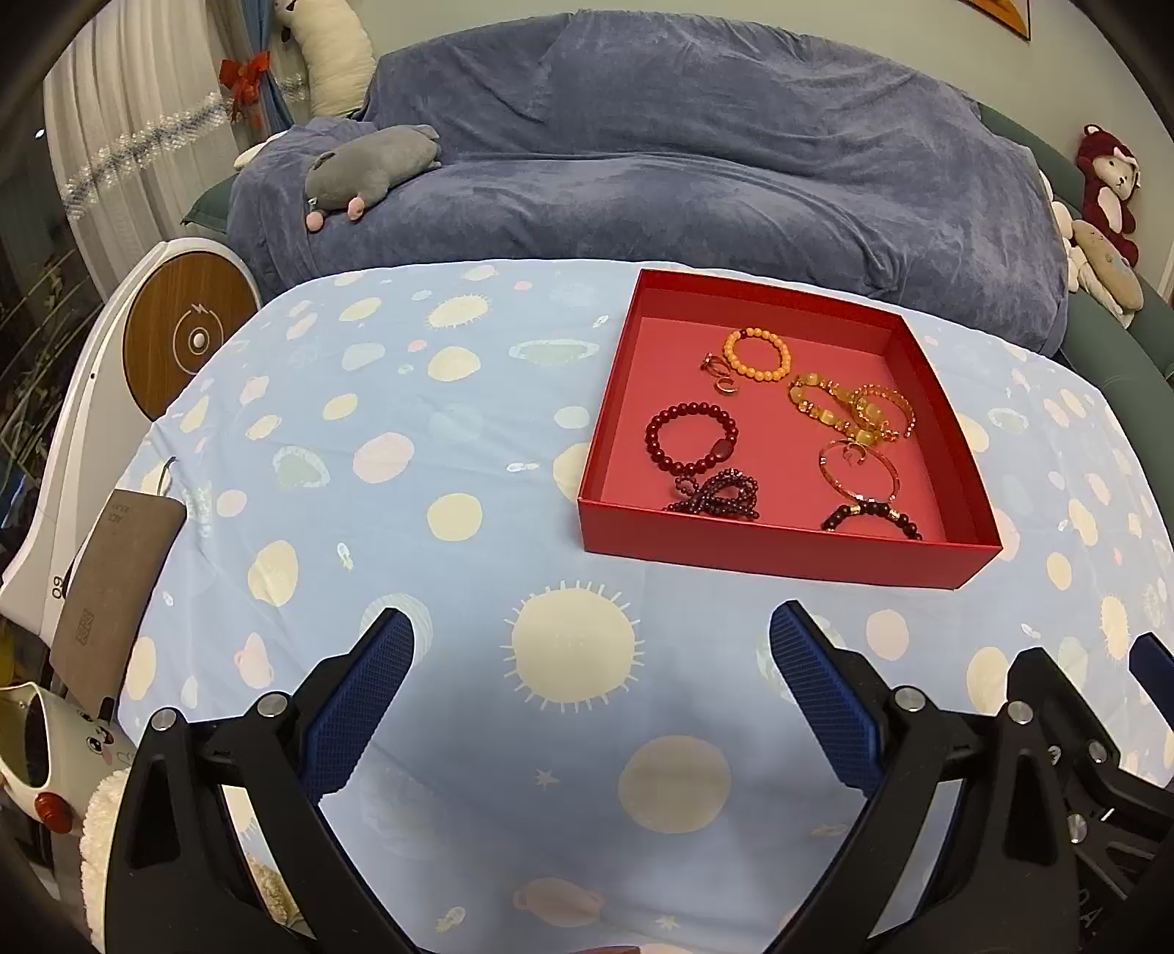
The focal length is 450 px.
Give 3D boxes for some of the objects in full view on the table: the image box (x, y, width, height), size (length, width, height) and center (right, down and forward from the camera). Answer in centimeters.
red box: [578, 269, 424, 320], [26.4, 25.2, 5.0], [14.6, -5.0, 28.0] cm

